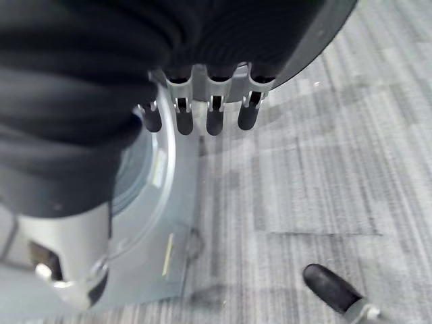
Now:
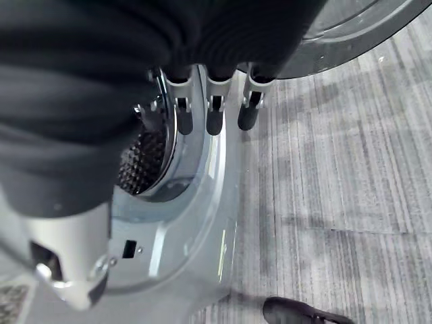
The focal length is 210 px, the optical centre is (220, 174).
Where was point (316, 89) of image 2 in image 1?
on the gripper
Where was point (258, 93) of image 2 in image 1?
on the gripper
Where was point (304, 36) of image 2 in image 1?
on the gripper
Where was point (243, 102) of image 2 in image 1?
on the gripper
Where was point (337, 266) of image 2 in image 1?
on the gripper
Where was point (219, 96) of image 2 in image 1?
on the gripper
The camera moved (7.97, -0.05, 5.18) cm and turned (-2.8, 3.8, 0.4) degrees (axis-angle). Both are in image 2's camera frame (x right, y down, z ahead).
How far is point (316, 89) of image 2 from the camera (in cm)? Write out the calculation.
Same point in image 1: it moves with the camera, so can't triangulate
Depth ≈ 5.5 cm
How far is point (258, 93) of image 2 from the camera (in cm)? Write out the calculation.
Same point in image 1: it moves with the camera, so can't triangulate
Depth ≈ 15.7 cm
